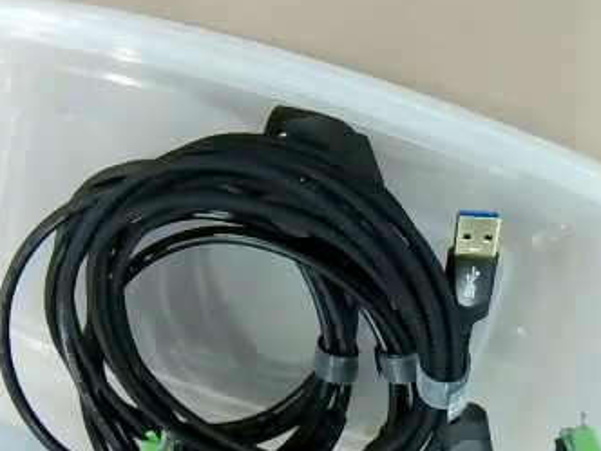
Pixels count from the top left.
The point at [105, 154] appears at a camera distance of twenty-nine centimetres.
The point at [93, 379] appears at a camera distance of twenty-five centimetres.
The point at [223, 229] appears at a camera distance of twenty-three centimetres.
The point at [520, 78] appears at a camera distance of twenty-six centimetres.
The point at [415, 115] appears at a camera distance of seventeen centimetres.
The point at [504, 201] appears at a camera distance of twenty-seven centimetres.
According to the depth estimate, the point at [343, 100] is seventeen centimetres from the camera.
